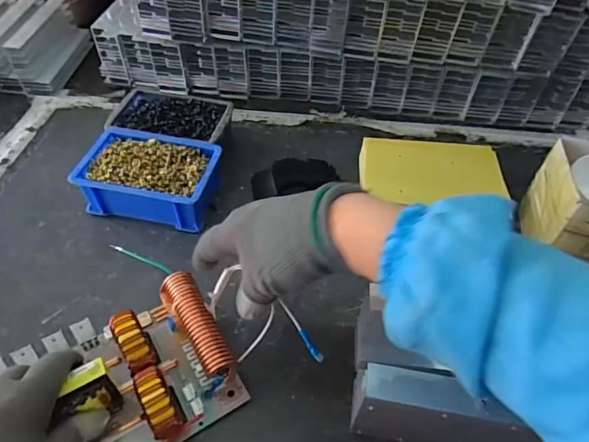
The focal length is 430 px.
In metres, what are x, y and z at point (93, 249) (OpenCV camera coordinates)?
(-0.228, 0.033, 0.486)

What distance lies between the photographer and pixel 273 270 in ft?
0.920

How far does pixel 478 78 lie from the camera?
649 millimetres

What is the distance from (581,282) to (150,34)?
0.647m

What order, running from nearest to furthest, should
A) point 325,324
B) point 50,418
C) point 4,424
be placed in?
1. point 4,424
2. point 50,418
3. point 325,324

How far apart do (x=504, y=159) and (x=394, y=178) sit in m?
0.226

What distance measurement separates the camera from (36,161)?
578 mm

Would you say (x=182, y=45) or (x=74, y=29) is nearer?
(x=182, y=45)

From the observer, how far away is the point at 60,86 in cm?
70.4

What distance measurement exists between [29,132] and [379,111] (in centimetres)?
53.6

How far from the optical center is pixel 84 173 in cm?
49.1

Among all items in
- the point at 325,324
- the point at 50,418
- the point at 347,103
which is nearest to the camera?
the point at 50,418

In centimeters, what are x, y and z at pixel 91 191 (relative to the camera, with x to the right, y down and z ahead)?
(-23.2, -3.4, 48.9)

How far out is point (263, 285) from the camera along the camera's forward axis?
0.964 feet

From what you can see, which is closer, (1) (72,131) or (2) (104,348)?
(2) (104,348)

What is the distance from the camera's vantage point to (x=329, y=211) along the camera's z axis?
260 millimetres

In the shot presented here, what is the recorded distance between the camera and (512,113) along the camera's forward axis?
691 mm

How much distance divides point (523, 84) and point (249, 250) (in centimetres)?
56.8

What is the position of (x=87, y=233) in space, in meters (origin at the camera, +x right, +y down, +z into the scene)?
(-0.241, 0.015, 0.499)

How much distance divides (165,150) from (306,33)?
0.281m

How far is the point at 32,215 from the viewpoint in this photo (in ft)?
1.667

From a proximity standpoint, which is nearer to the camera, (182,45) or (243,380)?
(243,380)

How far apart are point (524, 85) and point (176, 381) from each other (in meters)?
0.634
